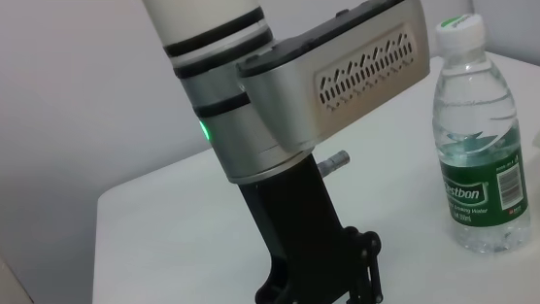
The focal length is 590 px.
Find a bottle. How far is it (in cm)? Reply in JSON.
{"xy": [474, 112], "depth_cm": 41.1}
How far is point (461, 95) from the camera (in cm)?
41.0
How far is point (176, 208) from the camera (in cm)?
72.2
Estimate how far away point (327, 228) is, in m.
0.35
